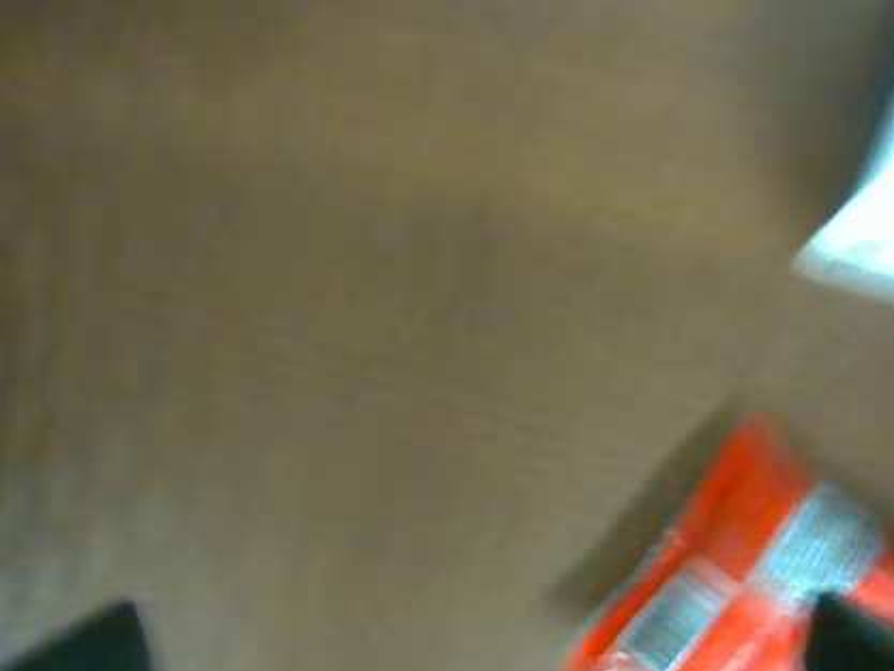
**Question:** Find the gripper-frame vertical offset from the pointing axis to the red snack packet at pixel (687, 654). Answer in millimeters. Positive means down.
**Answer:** 142

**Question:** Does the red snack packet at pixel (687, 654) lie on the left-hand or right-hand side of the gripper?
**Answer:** right

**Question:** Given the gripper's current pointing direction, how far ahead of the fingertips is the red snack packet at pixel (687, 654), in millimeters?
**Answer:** 128

